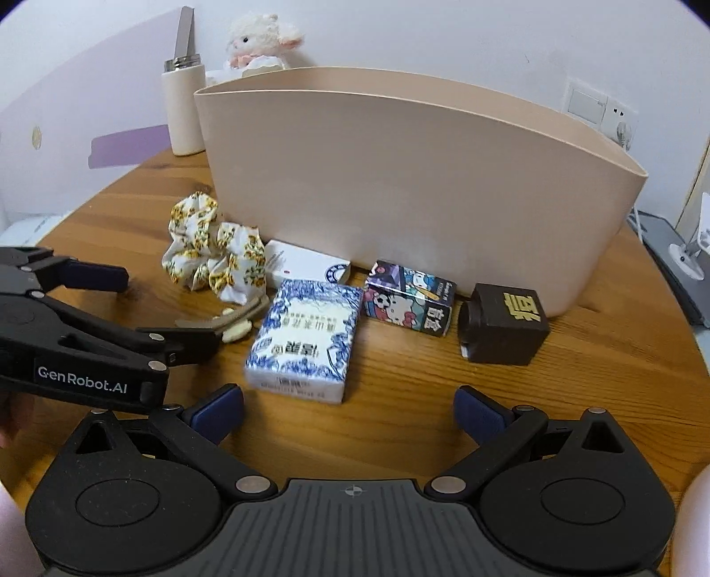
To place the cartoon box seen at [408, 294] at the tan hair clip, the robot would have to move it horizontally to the left in the image.
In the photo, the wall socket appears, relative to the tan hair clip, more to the right.
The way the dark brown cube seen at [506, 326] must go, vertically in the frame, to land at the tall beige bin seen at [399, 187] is up.
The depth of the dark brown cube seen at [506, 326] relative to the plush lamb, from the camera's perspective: closer.
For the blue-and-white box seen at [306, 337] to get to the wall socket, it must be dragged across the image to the right.
